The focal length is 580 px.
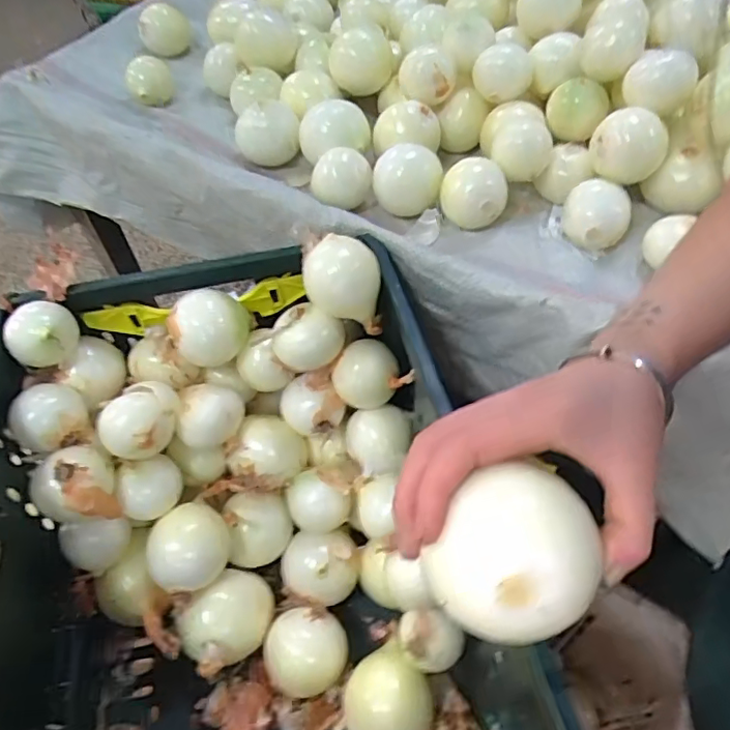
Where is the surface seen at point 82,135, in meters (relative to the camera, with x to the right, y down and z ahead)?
(-0.365, -0.297, 0.740)

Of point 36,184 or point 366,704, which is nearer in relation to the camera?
point 366,704

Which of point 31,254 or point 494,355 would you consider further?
point 31,254

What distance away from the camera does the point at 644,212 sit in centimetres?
61.3

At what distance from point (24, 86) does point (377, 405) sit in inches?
26.47

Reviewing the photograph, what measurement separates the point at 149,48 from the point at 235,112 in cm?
25.0

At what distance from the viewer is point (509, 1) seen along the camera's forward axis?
2.512 ft

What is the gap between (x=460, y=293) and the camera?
22.33 inches

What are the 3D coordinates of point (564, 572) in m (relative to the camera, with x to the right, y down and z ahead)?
(0.079, 0.082, 0.231)

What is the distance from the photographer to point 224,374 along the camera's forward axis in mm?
645

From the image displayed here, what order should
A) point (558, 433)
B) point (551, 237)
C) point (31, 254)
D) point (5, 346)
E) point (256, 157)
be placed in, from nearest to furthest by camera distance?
point (558, 433) → point (5, 346) → point (551, 237) → point (256, 157) → point (31, 254)

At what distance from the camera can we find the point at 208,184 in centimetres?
67.3

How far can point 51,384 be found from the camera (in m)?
0.560

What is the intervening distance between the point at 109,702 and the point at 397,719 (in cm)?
30.5

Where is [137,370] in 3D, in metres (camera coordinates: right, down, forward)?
(-0.240, 0.005, 0.611)

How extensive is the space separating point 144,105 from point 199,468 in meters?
0.537

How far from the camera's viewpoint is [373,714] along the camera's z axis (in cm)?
55.1

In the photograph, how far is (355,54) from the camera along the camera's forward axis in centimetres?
72.5

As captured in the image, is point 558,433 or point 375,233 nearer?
point 558,433

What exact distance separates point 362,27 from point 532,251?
38.2 centimetres

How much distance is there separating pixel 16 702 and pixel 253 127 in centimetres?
62.8

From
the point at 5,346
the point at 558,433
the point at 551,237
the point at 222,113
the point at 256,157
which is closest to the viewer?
the point at 558,433

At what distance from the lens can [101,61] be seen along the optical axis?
87.3cm
